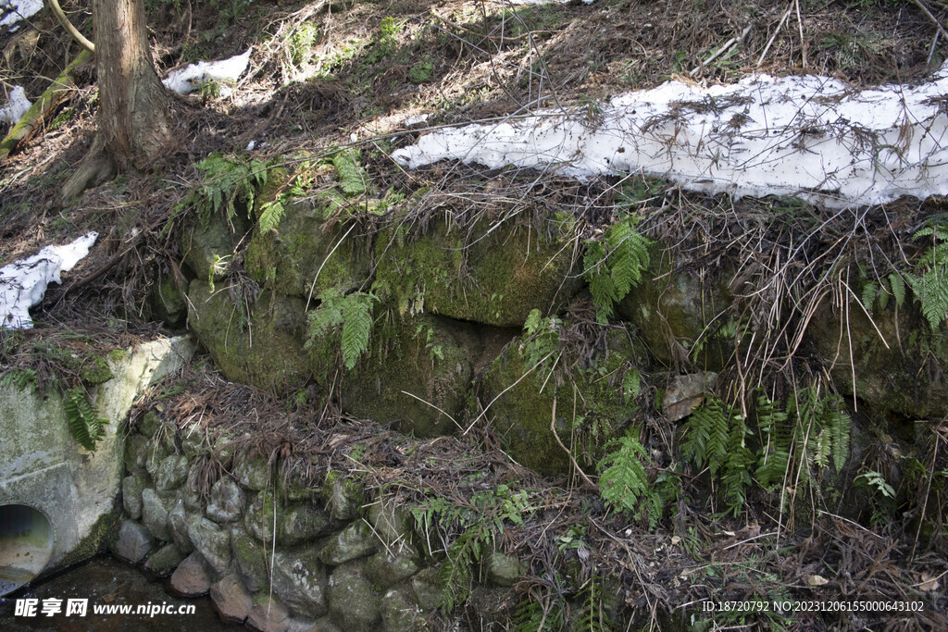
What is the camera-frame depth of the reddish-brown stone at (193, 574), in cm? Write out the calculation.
Opposite edges: (194, 551), (194, 596)
Actual size parallel to the image plane ≈ 34.6 cm
Size in the image = 596 − 551 = 45 px
Focal length ≈ 600 px
Distance = focal length × actual size ÷ size in the image = 600 × 34.6 ÷ 45 = 461.3 cm
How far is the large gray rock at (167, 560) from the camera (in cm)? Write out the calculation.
Opposite edges: (176, 546), (152, 573)
Actual size parallel to the image plane ≈ 29.4 cm
Size in the image = √((176 − 152)² + (573 − 546)²) = 36 px
Distance = focal length × actual size ÷ size in the image = 600 × 29.4 ÷ 36 = 490.0 cm
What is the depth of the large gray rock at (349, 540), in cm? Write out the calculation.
Opposite edges: (321, 560), (372, 529)
Actual size parallel to the image plane ≈ 38.8 cm
Size in the image = √((372 − 321)² + (560 − 529)²) = 60 px
Distance = focal length × actual size ÷ size in the image = 600 × 38.8 ÷ 60 = 388.0 cm
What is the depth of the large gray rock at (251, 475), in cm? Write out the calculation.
Opposite edges: (233, 472), (270, 472)
Actual size parallel to the image plane ≈ 26.6 cm
Size in the image = 270 − 233 = 37 px
Distance = focal length × actual size ÷ size in the image = 600 × 26.6 ÷ 37 = 431.4 cm
